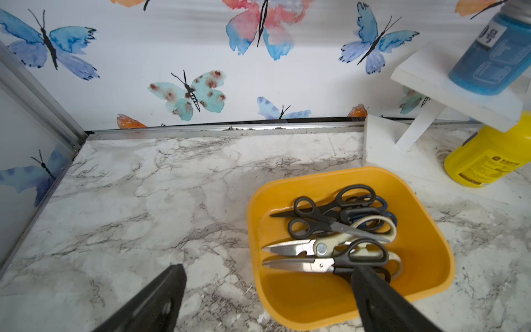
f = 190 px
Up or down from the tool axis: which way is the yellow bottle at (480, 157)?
down

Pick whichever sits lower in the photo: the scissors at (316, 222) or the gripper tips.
The gripper tips.

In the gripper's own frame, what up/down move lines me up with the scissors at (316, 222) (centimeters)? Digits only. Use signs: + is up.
-10.9

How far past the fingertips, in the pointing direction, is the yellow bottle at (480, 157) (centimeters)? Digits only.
21.8

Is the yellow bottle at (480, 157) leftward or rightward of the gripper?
right

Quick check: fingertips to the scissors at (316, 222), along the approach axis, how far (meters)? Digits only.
0.159

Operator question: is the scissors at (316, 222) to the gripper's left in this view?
No.

